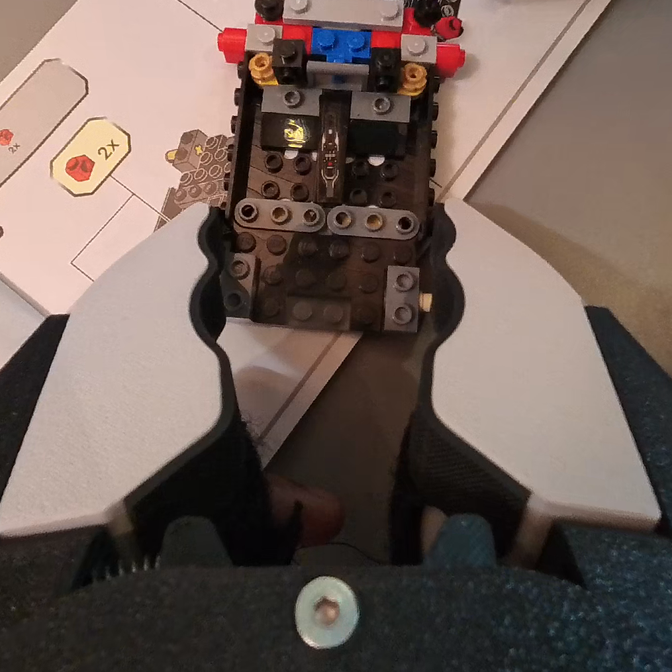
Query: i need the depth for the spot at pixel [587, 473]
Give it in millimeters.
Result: approximately 70mm
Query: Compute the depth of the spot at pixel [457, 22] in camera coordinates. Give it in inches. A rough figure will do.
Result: approximately 6in
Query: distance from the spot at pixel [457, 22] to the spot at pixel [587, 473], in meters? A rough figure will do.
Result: approximately 0.13m
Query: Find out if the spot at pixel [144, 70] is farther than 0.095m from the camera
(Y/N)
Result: Y
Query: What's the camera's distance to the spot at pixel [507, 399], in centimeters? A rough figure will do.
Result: approximately 8cm
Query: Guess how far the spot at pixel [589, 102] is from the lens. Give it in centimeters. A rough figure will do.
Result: approximately 15cm
